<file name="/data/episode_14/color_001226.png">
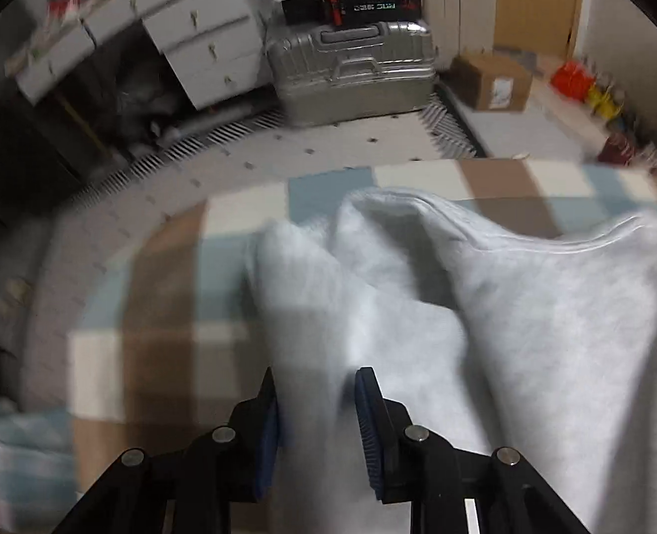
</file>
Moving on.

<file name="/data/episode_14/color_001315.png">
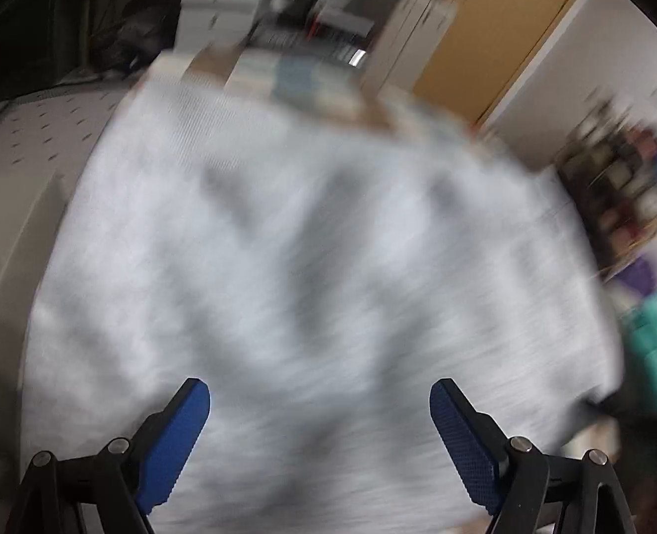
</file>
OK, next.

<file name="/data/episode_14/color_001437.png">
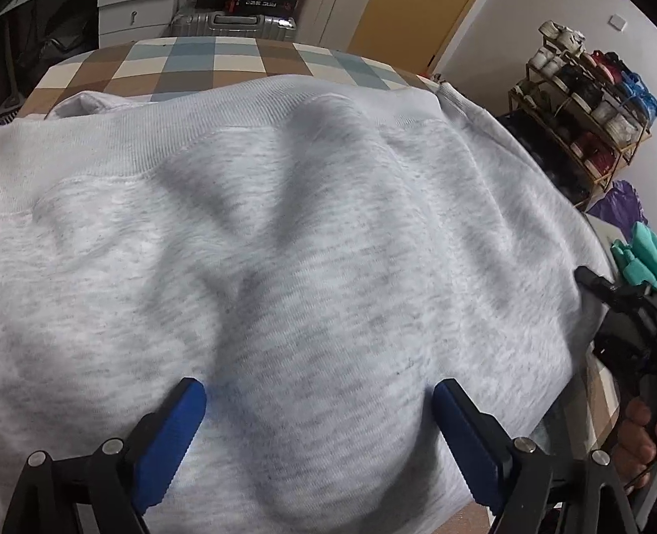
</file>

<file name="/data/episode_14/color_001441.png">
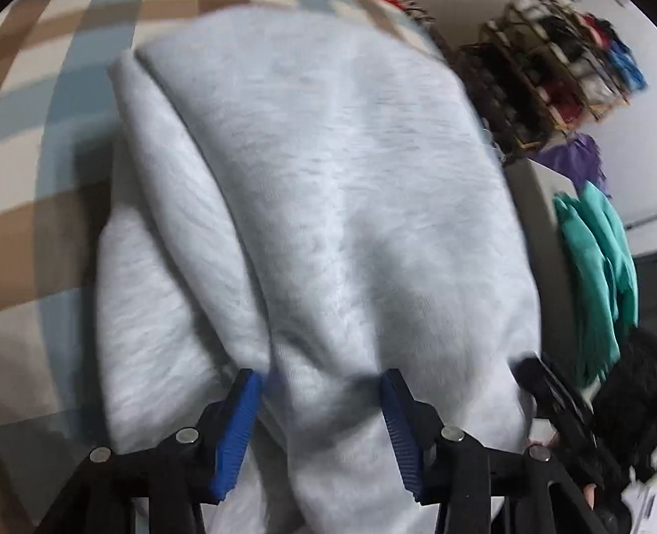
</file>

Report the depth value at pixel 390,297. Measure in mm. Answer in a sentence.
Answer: The camera is separated from pixel 390,297 by 129 millimetres.
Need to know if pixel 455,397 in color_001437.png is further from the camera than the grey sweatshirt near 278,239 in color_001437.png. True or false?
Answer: false
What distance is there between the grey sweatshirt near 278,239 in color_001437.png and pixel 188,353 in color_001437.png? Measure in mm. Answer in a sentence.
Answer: Going straight from the grey sweatshirt near 278,239 in color_001437.png to pixel 188,353 in color_001437.png covers 58 millimetres.
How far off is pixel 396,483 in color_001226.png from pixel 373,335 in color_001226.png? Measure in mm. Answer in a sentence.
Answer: The vector from pixel 373,335 in color_001226.png to pixel 396,483 in color_001226.png has a length of 72 millimetres.
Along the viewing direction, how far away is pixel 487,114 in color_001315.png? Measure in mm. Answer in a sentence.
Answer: The distance from the camera to pixel 487,114 in color_001315.png is 1829 millimetres.
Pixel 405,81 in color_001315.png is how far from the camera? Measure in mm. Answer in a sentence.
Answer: The depth of pixel 405,81 in color_001315.png is 1260 millimetres.
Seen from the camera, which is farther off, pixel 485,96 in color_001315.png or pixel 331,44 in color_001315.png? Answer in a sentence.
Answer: Seen from the camera, of pixel 485,96 in color_001315.png and pixel 331,44 in color_001315.png the further one is pixel 485,96 in color_001315.png.
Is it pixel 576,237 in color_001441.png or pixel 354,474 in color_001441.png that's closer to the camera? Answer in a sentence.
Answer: Between pixel 576,237 in color_001441.png and pixel 354,474 in color_001441.png, the one closer to the camera is pixel 354,474 in color_001441.png.
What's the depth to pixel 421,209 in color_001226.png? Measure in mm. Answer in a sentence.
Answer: Looking through the camera, pixel 421,209 in color_001226.png is about 152 millimetres away.
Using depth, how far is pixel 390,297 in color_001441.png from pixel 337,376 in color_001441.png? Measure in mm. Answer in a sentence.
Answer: The real-world distance between pixel 390,297 in color_001441.png and pixel 337,376 in color_001441.png is approximately 43 millimetres.
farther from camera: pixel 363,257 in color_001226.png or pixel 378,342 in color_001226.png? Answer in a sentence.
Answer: Of the two, pixel 363,257 in color_001226.png and pixel 378,342 in color_001226.png, the farther is pixel 363,257 in color_001226.png.
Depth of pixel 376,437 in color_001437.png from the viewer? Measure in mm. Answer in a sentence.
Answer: Pixel 376,437 in color_001437.png has a depth from the camera of 94 millimetres.
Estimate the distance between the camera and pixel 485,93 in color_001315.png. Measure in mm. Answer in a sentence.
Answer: The range from the camera to pixel 485,93 in color_001315.png is 1687 millimetres.
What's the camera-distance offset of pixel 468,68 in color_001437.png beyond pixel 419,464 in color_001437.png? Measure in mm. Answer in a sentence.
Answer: The front-to-back separation from pixel 419,464 in color_001437.png back to pixel 468,68 in color_001437.png is 1443 millimetres.
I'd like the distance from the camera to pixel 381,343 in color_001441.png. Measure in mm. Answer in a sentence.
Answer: The picture puts pixel 381,343 in color_001441.png at a depth of 127 millimetres.
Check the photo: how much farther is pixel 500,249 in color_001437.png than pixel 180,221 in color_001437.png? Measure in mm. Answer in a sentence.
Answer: From the camera, pixel 500,249 in color_001437.png is more distant than pixel 180,221 in color_001437.png by 42 millimetres.
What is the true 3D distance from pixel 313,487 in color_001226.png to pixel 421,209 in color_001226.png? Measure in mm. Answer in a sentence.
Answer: The distance separating pixel 313,487 in color_001226.png and pixel 421,209 in color_001226.png is roughly 136 millimetres.
